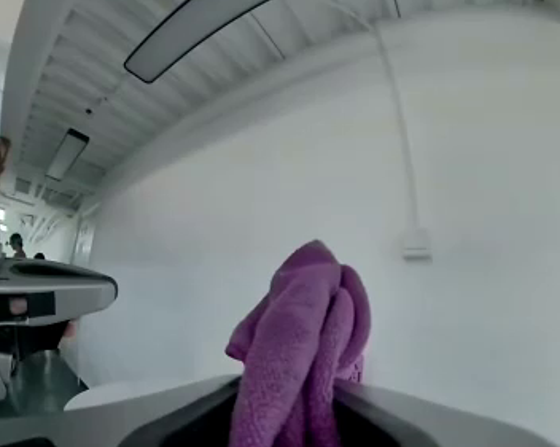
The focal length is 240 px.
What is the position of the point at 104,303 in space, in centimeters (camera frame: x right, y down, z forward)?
(-13.9, 5.8, 15.7)

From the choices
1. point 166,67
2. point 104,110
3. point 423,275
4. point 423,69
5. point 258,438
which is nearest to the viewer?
point 258,438

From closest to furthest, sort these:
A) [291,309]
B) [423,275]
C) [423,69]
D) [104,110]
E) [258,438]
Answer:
1. [258,438]
2. [291,309]
3. [423,275]
4. [423,69]
5. [104,110]

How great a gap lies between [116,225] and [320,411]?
2.344 metres

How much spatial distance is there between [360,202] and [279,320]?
759 millimetres

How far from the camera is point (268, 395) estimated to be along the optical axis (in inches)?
2.75

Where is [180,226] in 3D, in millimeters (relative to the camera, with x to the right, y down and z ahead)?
(-563, 9, 1312)

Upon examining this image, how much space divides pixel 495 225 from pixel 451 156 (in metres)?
0.255

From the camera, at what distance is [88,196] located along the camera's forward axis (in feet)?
9.650

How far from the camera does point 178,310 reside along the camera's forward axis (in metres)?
1.112

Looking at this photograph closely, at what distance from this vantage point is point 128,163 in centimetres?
222.1

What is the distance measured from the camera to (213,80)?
1525mm

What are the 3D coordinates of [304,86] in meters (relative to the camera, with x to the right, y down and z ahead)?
(0.120, -0.683, 1.140)

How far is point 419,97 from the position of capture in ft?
2.607

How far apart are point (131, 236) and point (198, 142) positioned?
87.3 cm

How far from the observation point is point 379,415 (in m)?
0.058

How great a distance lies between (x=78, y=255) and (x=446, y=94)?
12.006 ft

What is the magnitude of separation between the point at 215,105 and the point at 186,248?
0.985 meters

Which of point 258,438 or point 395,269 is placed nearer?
point 258,438

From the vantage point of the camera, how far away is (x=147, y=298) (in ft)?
4.297

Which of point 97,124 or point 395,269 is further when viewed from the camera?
point 97,124

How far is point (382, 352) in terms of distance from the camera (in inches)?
23.26
